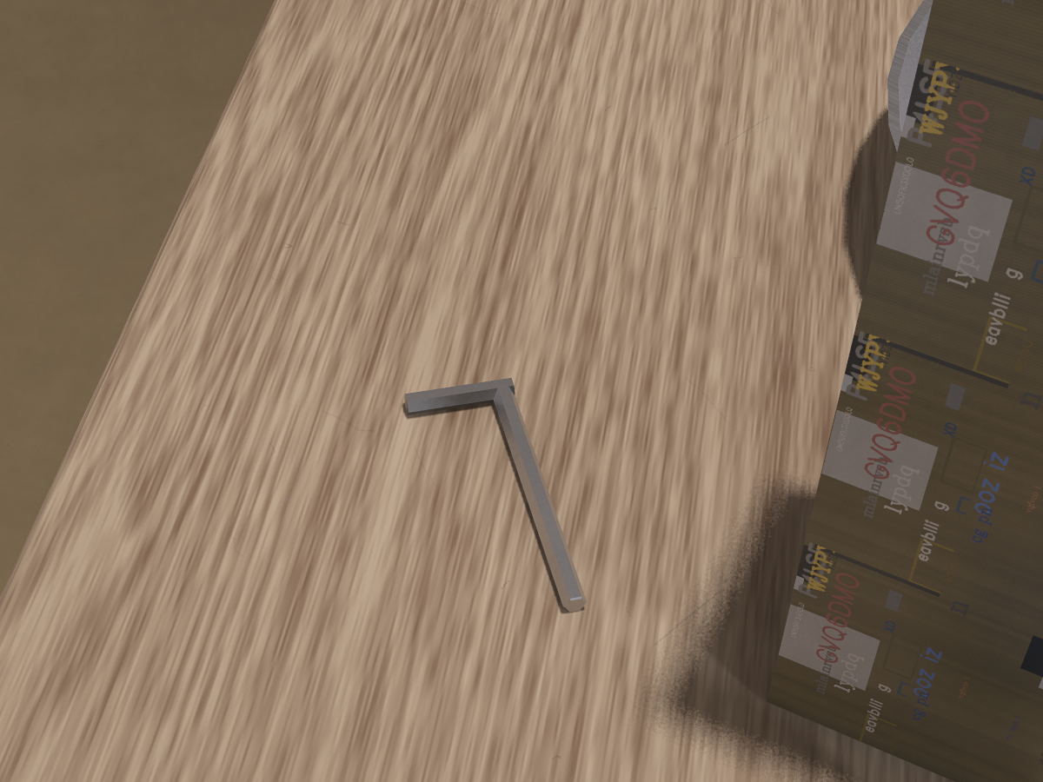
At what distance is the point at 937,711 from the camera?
0.39 m

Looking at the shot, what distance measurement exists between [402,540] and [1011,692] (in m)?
0.15

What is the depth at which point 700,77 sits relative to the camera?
58.1cm

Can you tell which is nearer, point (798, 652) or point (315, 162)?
point (798, 652)

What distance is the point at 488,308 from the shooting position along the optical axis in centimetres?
50.3

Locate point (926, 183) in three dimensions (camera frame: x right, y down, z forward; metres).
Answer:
(0.067, -0.034, 0.305)

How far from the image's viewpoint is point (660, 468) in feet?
1.52

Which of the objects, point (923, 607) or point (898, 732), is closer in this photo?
point (923, 607)

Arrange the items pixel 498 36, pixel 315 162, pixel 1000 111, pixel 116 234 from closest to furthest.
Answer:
pixel 1000 111 < pixel 315 162 < pixel 498 36 < pixel 116 234

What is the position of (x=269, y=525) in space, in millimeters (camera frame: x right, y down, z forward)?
(-61, 32, 446)

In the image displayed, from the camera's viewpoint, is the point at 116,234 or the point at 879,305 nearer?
the point at 879,305

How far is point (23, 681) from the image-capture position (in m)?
0.41

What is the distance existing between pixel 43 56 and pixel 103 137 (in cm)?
14.0

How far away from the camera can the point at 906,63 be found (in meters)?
0.52

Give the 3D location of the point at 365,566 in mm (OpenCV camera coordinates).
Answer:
(-37, 42, 438)

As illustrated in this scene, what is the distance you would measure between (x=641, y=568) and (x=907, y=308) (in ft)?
0.45

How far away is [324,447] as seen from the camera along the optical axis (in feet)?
1.52

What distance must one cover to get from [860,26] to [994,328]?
30.8 cm

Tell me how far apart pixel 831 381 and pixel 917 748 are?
119 millimetres

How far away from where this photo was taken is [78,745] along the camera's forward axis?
40.0 cm

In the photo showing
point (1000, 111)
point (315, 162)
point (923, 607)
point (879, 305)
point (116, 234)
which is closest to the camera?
point (1000, 111)

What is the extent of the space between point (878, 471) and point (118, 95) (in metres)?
1.42

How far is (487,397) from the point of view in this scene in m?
0.47
